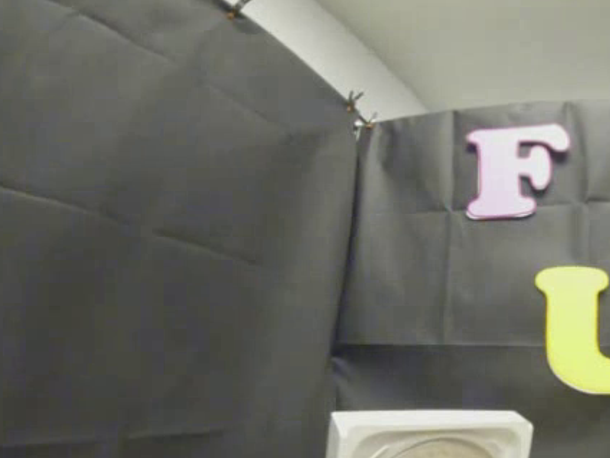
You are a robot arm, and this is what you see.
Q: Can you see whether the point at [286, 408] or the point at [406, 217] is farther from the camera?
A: the point at [406, 217]
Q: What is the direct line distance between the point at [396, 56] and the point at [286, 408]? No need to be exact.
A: around 116 inches
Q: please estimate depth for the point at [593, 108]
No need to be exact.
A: around 44 inches
